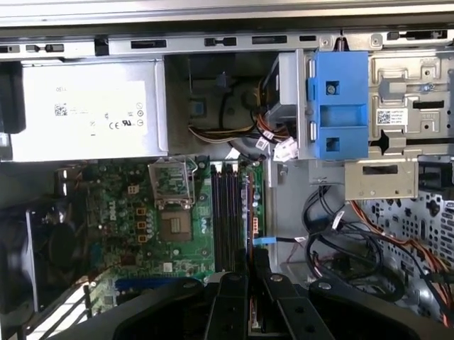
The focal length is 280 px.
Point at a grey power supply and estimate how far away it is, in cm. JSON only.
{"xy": [86, 106], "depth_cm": 22.6}
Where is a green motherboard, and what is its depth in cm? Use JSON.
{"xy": [135, 205], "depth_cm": 37.7}
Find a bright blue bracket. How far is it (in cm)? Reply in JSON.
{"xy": [340, 106], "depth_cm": 21.9}
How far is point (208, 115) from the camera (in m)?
0.377
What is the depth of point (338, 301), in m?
0.096
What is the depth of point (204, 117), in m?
0.377
